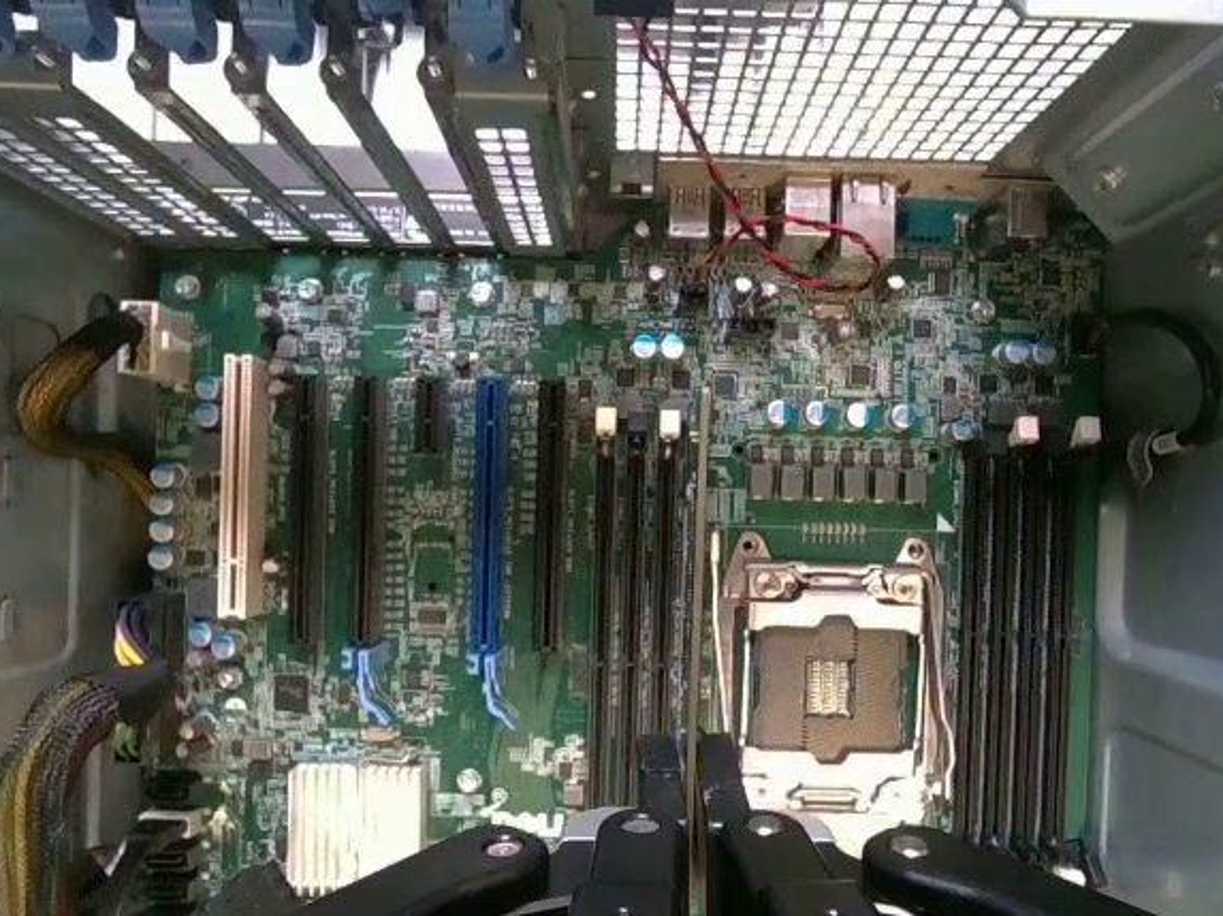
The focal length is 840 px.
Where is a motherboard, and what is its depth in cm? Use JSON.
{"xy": [502, 522], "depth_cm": 28.2}
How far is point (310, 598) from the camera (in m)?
0.275
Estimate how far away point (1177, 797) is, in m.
0.242
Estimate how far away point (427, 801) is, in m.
0.285
